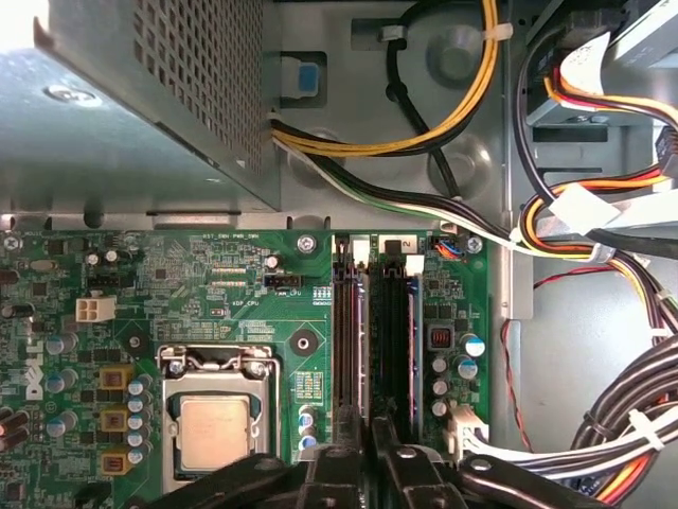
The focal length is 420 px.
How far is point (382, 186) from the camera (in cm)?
19.0
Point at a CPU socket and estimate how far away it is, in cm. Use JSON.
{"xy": [213, 425], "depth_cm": 17.9}
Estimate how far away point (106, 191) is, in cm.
13.6
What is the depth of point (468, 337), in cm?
17.5
